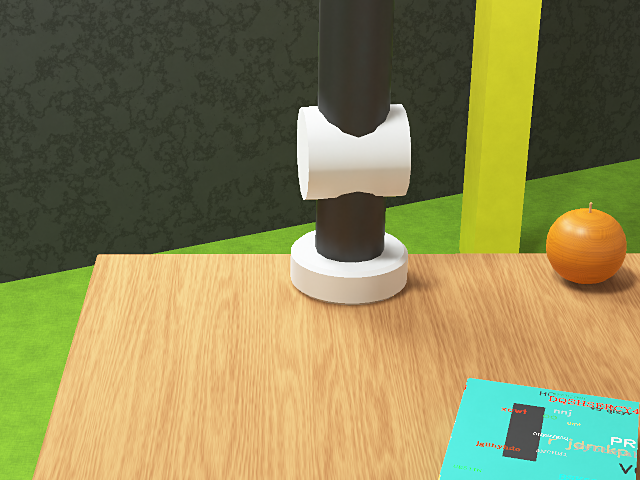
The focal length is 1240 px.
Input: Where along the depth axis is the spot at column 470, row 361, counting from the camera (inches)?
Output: 42.2 inches
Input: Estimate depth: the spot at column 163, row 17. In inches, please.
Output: 126.6 inches
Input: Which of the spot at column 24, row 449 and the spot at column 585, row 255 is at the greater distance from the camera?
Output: the spot at column 24, row 449
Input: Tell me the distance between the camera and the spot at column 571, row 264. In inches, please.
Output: 46.6 inches
